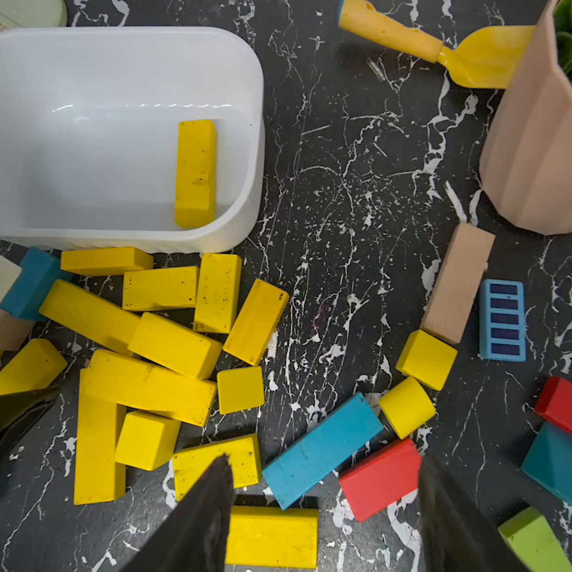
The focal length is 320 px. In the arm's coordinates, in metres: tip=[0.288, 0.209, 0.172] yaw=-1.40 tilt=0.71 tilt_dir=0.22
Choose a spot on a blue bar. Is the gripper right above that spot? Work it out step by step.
Blue bar: at (320, 451)
Where the gripper would land: (336, 416)
Offset right in the picture ≈ -0.012 m
Offset up in the picture ≈ -0.023 m
Picture right, in the arm's axes = (cos(yaw), sin(yaw)) = (cos(-1.40), sin(-1.40)) = (0.170, -0.985)
Picture up, in the arm's axes = (-sin(yaw), cos(yaw)) = (0.985, 0.170)
Move = offset right × picture right + offset up × picture up = -0.012 × (0.170, -0.985) + (-0.023) × (0.985, 0.170) = (-0.025, 0.008) m
Goal = tip + move = (0.288, 0.209) + (-0.025, 0.008) = (0.263, 0.217) m
Distance to move = √((-0.025)² + 0.008²) = 0.026 m
Lined up (within 0.02 m)? 0.026 ≥ 0.02, so no
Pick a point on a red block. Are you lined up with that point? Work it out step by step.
Red block: at (379, 478)
Where the gripper would land: (336, 416)
Offset right in the picture ≈ 0.030 m
Offset up in the picture ≈ -0.039 m
Picture right, in the arm's axes = (cos(yaw), sin(yaw)) = (cos(-1.40), sin(-1.40)) = (0.170, -0.985)
Picture up, in the arm's axes = (-sin(yaw), cos(yaw)) = (0.985, 0.170)
Move = offset right × picture right + offset up × picture up = 0.030 × (0.170, -0.985) + (-0.039) × (0.985, 0.170) = (-0.033, -0.036) m
Goal = tip + move = (0.288, 0.209) + (-0.033, -0.036) = (0.255, 0.173) m
Distance to move = √((-0.033)² + (-0.036)²) = 0.049 m
Lined up (within 0.02 m)? 0.049 ≥ 0.02, so no
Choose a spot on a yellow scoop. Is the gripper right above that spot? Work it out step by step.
Yellow scoop: at (426, 41)
Where the gripper would land: (336, 416)
Offset right in the picture ≈ 0.086 m
Offset up in the picture ≈ 0.308 m
Picture right, in the arm's axes = (cos(yaw), sin(yaw)) = (cos(-1.40), sin(-1.40)) = (0.170, -0.985)
Picture up, in the arm's axes = (-sin(yaw), cos(yaw)) = (0.985, 0.170)
Move = offset right × picture right + offset up × picture up = 0.086 × (0.170, -0.985) + 0.308 × (0.985, 0.170) = (0.318, -0.032) m
Goal = tip + move = (0.288, 0.209) + (0.318, -0.032) = (0.606, 0.177) m
Distance to move = √(0.318² + (-0.032)²) = 0.320 m
Lined up (within 0.02 m)? 0.320 ≥ 0.02, so no
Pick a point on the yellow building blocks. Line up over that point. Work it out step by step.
Yellow building blocks: at (149, 381)
Where the gripper would land: (336, 416)
Offset right in the picture ≈ -0.139 m
Offset up in the picture ≈ 0.022 m
Picture right, in the arm's axes = (cos(yaw), sin(yaw)) = (cos(-1.40), sin(-1.40)) = (0.170, -0.985)
Picture up, in the arm's axes = (-sin(yaw), cos(yaw)) = (0.985, 0.170)
Move = offset right × picture right + offset up × picture up = -0.139 × (0.170, -0.985) + 0.022 × (0.985, 0.170) = (-0.002, 0.141) m
Goal = tip + move = (0.288, 0.209) + (-0.002, 0.141) = (0.286, 0.350) m
Distance to move = √((-0.002)² + 0.141²) = 0.141 m
Lined up before the move (within 0.02 m)? 0.141 ≥ 0.02, so no
